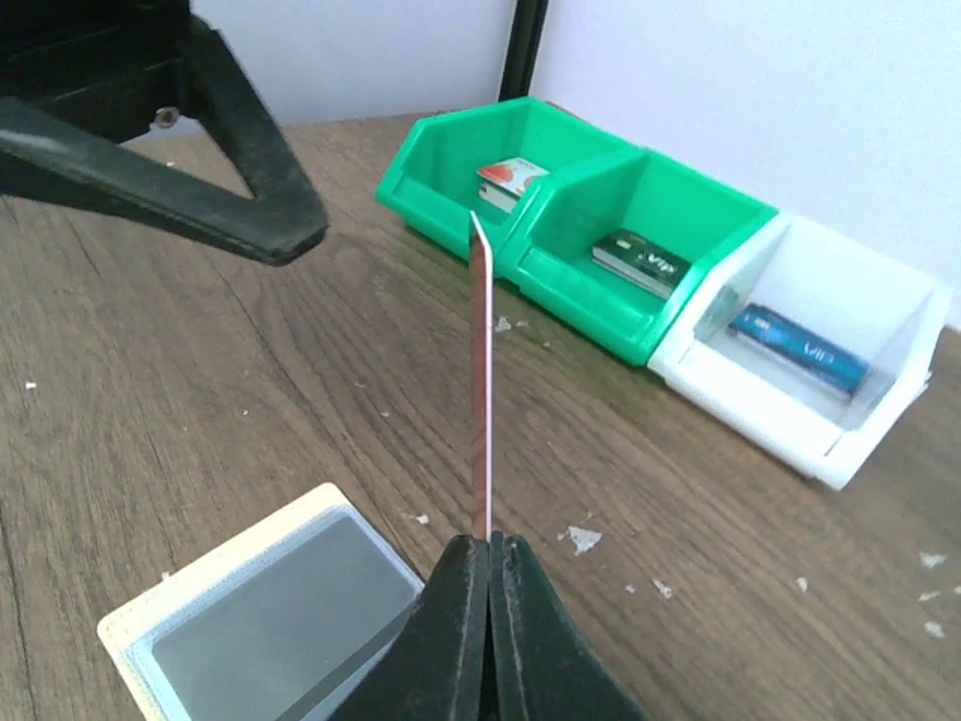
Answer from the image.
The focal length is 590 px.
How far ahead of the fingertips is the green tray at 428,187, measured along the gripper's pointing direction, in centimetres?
About 41.3 centimetres
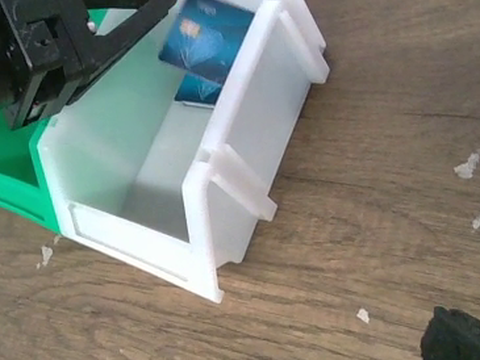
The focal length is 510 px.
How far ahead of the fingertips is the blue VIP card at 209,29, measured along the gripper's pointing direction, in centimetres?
About 23.9 centimetres
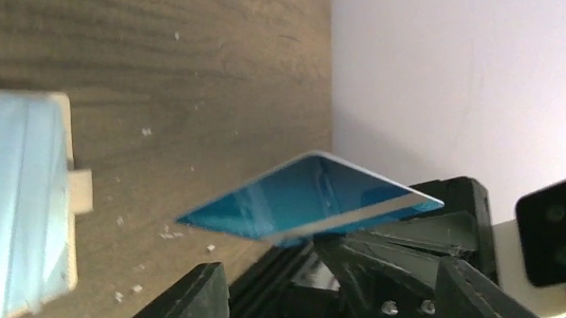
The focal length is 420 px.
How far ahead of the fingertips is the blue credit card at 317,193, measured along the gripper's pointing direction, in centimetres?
About 3.9 centimetres
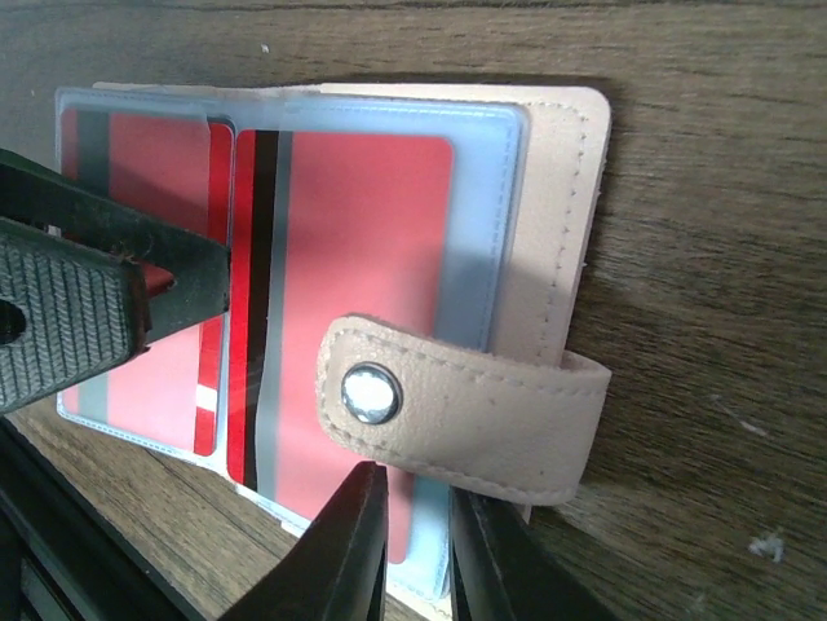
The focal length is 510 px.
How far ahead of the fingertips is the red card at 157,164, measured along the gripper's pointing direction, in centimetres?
About 5.6 centimetres
